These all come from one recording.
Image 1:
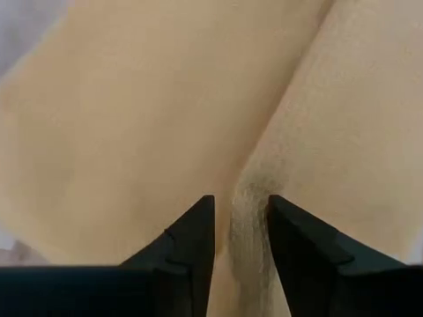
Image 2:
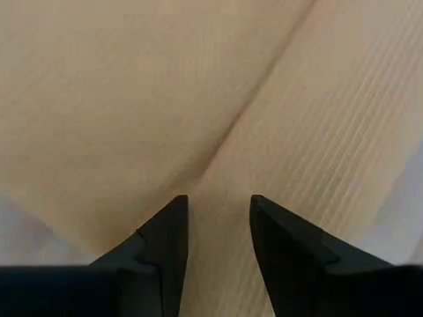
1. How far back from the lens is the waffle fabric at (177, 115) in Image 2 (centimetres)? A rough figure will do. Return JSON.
{"value_cm": 12}
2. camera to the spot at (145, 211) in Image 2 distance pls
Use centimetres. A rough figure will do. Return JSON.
{"value_cm": 12}
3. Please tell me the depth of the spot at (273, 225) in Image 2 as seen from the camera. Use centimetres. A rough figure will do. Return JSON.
{"value_cm": 8}
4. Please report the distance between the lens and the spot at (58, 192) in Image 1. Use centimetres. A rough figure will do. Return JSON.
{"value_cm": 14}
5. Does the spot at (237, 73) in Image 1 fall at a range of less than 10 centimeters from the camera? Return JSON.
{"value": false}
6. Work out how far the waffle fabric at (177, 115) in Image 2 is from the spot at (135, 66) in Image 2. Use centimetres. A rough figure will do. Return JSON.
{"value_cm": 3}
